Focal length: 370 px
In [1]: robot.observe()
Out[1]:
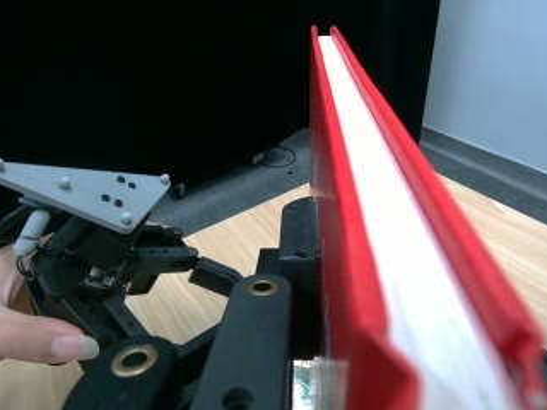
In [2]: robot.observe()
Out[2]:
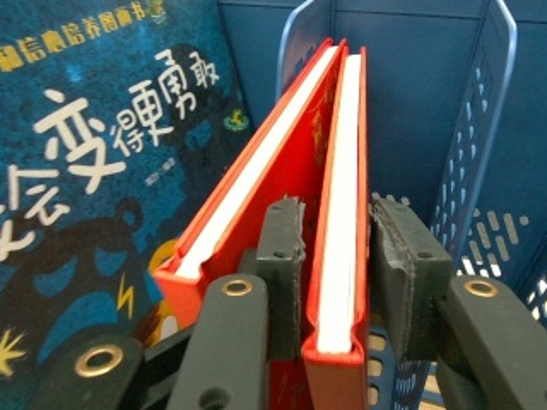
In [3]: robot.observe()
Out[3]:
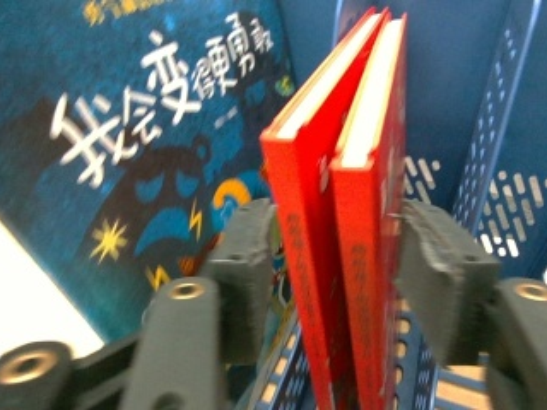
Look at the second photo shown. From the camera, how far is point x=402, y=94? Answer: Estimated at 0.22 m.
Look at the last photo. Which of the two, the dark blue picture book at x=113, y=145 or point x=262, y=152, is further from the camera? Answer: Point x=262, y=152 is the more distant one.
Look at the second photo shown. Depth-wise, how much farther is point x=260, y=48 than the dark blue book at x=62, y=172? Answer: 0.09 m, approximately.
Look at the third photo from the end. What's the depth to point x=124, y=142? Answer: The camera is 1.28 m from point x=124, y=142.
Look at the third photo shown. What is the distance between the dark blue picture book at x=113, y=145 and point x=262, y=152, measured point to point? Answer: Close to 0.12 m.
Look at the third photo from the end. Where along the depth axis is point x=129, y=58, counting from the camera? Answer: Roughly 1.16 m from the viewpoint.
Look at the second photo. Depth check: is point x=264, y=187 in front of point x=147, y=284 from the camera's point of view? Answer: yes
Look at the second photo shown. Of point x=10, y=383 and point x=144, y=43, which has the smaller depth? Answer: It's point x=10, y=383.
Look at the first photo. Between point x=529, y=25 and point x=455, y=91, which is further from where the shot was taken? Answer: It's point x=455, y=91.
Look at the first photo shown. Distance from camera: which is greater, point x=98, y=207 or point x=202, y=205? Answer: Looks like point x=202, y=205.
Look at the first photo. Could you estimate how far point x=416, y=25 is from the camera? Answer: Roughly 1.27 m from the viewpoint.
